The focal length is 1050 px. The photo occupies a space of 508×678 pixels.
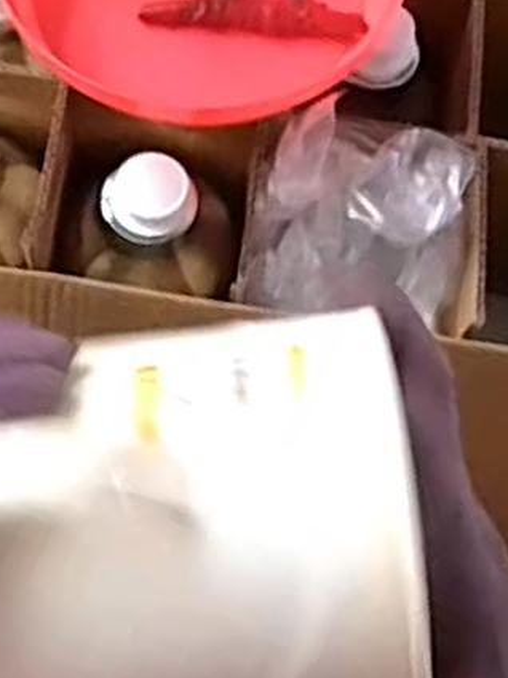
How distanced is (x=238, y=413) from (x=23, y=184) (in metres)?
0.331

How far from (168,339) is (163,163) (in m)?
0.216

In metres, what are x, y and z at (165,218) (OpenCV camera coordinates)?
(-0.047, -0.064, 0.552)

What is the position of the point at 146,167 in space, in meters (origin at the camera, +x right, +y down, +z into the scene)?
(-0.057, -0.091, 0.547)

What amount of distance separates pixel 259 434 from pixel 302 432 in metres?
0.012

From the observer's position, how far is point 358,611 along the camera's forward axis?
0.308 metres

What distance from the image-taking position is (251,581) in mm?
306

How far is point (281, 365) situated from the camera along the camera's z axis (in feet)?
1.094

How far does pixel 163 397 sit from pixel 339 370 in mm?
54

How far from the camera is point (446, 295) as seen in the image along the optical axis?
1.940ft

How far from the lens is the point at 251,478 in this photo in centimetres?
30.8

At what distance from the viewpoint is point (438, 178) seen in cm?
55.9

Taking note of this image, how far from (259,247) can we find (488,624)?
0.281 metres

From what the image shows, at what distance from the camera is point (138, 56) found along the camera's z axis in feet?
1.861

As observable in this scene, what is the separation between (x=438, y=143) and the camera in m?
0.564

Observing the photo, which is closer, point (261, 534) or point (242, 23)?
point (261, 534)

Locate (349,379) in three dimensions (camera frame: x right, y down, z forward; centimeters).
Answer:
(2.8, 1.1, 32.3)

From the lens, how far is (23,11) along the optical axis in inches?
22.13

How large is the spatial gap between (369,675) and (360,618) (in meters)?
0.024
